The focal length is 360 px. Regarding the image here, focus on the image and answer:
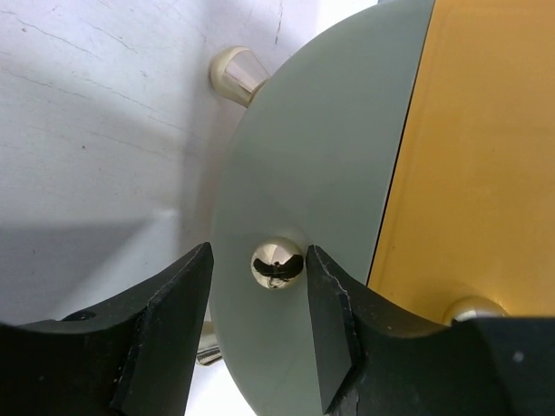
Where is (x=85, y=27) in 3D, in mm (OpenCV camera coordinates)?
(-59, -56, 108)

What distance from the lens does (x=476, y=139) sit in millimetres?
117

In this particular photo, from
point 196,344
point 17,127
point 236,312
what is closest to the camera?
point 17,127

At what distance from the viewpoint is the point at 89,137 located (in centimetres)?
11.8

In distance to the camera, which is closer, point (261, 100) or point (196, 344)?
point (196, 344)

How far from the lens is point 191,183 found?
180 mm

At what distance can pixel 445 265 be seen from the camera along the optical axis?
0.126 m

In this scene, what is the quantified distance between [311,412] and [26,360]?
14.8 cm

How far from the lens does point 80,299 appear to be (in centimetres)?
13.0

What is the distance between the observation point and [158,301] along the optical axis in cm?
8.5

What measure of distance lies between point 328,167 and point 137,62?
82 millimetres

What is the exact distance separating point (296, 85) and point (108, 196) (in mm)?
84

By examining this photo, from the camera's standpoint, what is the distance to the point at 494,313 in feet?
0.392

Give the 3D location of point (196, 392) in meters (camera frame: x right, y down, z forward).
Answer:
(-0.056, 0.128, 0.241)

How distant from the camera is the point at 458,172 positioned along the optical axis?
120 millimetres

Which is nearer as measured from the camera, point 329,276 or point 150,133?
point 329,276

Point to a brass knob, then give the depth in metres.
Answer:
[276, 263], 0.145 metres

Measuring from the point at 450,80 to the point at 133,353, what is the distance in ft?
0.400
